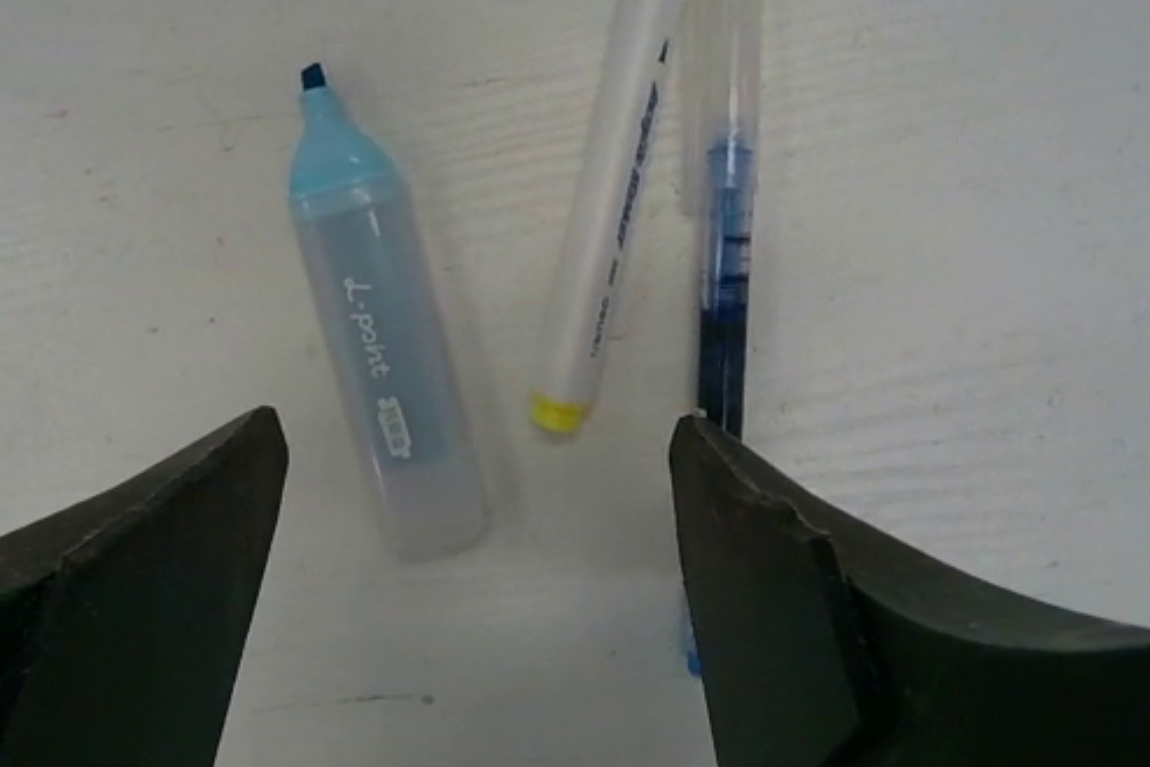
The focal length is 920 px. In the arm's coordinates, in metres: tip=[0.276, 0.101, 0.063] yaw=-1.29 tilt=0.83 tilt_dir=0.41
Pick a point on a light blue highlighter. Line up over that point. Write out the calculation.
Light blue highlighter: pixel (379, 336)
Spot straight below the gripper: (516, 400)
Offset right in the picture ~ -0.027 m
Offset up in the picture ~ 0.014 m
Picture right, in the arm's axes = (cos(yaw), sin(yaw)) = (cos(-1.29), sin(-1.29)) = (0.277, -0.961)
Picture up, in the arm's axes = (-sin(yaw), cos(yaw)) = (0.961, 0.277)
Move = offset right * picture right + offset up * picture up = -0.027 * (0.277, -0.961) + 0.014 * (0.961, 0.277) = (0.006, 0.030) m
New position = tip + move = (0.276, 0.101) + (0.006, 0.030) = (0.282, 0.131) m
Distance to move = sqrt(0.006**2 + 0.030**2) = 0.031 m
Lined up already (within 0.02 m)? 0.031 >= 0.02, so no
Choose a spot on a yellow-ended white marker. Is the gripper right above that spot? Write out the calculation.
Yellow-ended white marker: pixel (626, 138)
Spot straight below the gripper: (516, 400)
Offset right in the picture ~ 0.022 m
Offset up in the picture ~ 0.055 m
Picture right, in the arm's axes = (cos(yaw), sin(yaw)) = (cos(-1.29), sin(-1.29)) = (0.277, -0.961)
Picture up, in the arm's axes = (-sin(yaw), cos(yaw)) = (0.961, 0.277)
Move = offset right * picture right + offset up * picture up = 0.022 * (0.277, -0.961) + 0.055 * (0.961, 0.277) = (0.059, -0.006) m
New position = tip + move = (0.276, 0.101) + (0.059, -0.006) = (0.335, 0.095) m
Distance to move = sqrt(0.059**2 + (-0.006)**2) = 0.059 m
Lined up (within 0.02 m)? 0.059 >= 0.02, so no
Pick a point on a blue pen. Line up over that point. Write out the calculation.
Blue pen: pixel (721, 231)
Spot straight below the gripper: (516, 400)
Offset right in the picture ~ 0.042 m
Offset up in the picture ~ 0.036 m
Picture right, in the arm's axes = (cos(yaw), sin(yaw)) = (cos(-1.29), sin(-1.29)) = (0.277, -0.961)
Picture up, in the arm's axes = (-sin(yaw), cos(yaw)) = (0.961, 0.277)
Move = offset right * picture right + offset up * picture up = 0.042 * (0.277, -0.961) + 0.036 * (0.961, 0.277) = (0.046, -0.030) m
New position = tip + move = (0.276, 0.101) + (0.046, -0.030) = (0.322, 0.071) m
Distance to move = sqrt(0.046**2 + (-0.030)**2) = 0.055 m
Lined up already (within 0.02 m)? 0.055 >= 0.02, so no
